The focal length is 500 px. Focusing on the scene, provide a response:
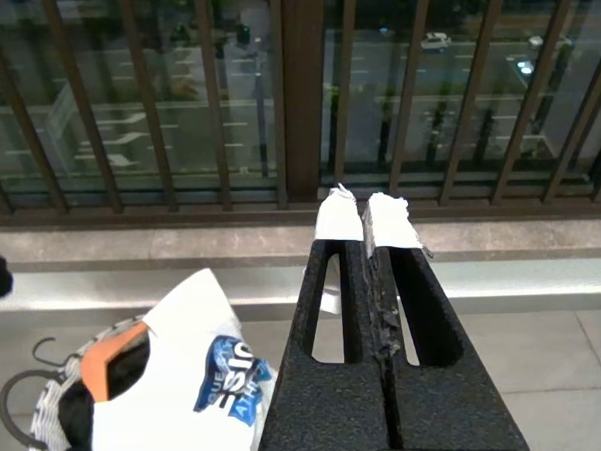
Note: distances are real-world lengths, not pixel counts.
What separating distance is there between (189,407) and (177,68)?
0.605 meters

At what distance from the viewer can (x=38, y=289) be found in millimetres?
1227

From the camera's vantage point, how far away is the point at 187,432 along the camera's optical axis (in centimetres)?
76.4

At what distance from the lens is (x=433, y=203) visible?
3.752 ft

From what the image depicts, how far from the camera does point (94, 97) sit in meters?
0.989

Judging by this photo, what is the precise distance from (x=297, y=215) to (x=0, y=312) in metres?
0.785

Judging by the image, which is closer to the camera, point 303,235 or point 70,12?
point 70,12

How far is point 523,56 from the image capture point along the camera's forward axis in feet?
3.054

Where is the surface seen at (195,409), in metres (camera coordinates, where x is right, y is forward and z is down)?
(-0.164, 0.797, 0.289)

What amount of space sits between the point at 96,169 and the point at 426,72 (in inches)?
28.66

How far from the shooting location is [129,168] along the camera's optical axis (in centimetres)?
112.5

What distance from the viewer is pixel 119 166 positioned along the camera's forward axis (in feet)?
3.661

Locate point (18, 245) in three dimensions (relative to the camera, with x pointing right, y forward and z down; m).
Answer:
(-0.636, 1.154, 0.045)

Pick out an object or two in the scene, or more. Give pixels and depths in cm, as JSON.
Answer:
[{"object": "laundry basket", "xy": [46, 421], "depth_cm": 84.4}, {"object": "shirt", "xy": [185, 404], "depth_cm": 81.0}]

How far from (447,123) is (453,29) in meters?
0.204

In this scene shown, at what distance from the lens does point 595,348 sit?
121.3cm
